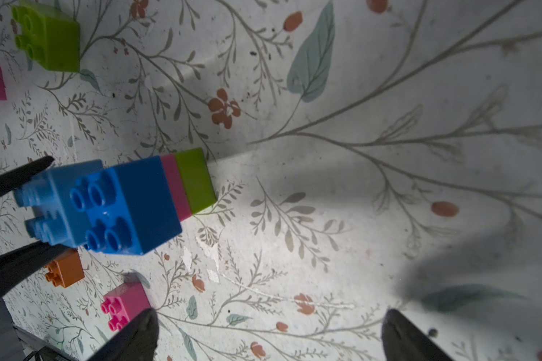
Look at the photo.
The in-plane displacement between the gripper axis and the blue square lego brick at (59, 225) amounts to 8.9 centimeters to the left and 2.8 centimeters up.
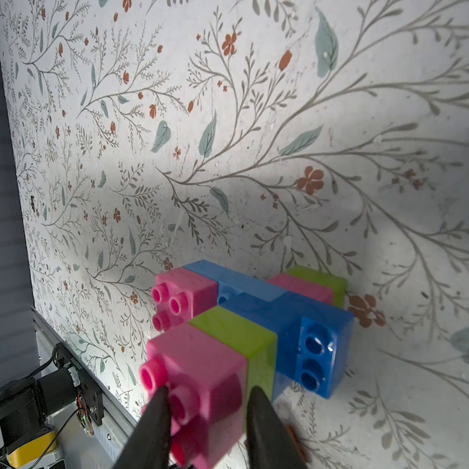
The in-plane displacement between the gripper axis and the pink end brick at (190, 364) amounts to 0.8 centimeters to the left and 1.5 centimeters up.
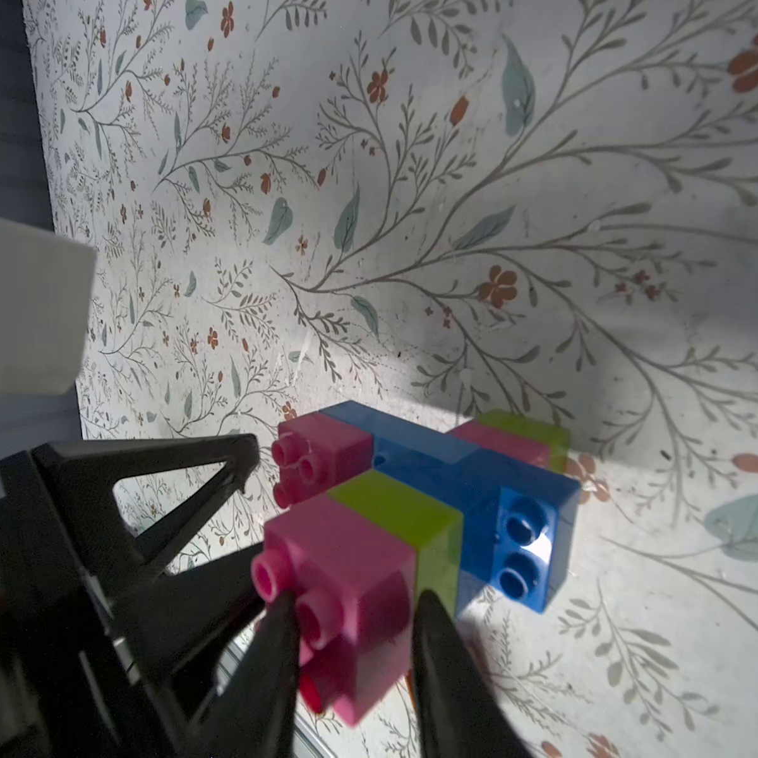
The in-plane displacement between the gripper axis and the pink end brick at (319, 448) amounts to 1.6 centimeters to the left and 0.1 centimeters up.
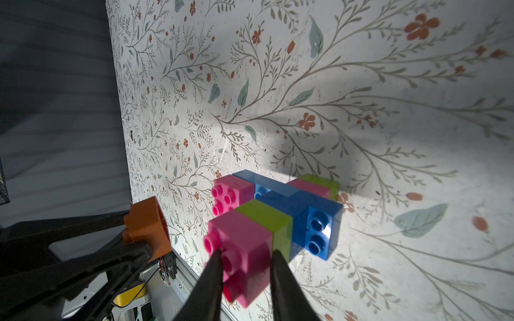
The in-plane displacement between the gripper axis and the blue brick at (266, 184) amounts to 1.3 centimeters to the right and 0.3 centimeters up.
